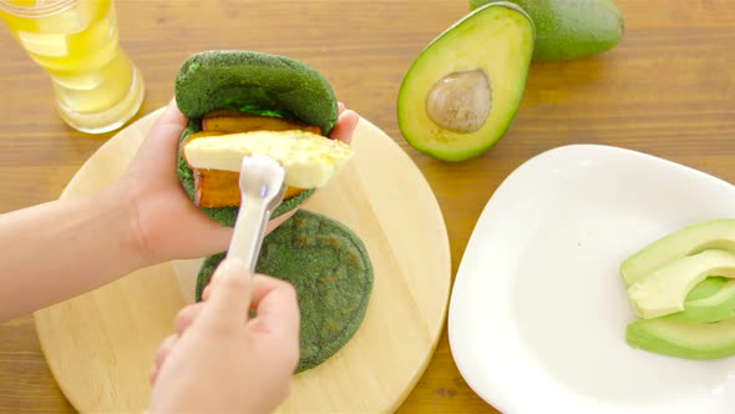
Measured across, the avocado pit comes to 3.5 cm.
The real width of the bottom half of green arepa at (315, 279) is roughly 9.5 cm.
